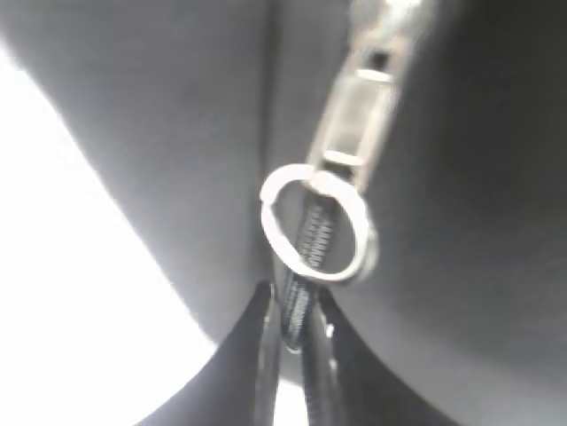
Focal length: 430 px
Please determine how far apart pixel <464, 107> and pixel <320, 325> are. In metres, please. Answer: Approx. 0.09 meters.
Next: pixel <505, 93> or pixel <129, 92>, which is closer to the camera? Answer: Pixel <505, 93>.
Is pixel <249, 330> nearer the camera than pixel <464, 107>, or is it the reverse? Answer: Pixel <249, 330>.
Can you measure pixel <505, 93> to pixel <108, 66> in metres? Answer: Approx. 0.14 meters.
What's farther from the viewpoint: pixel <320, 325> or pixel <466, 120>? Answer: Pixel <466, 120>.
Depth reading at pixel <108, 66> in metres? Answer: Approx. 0.17 meters.
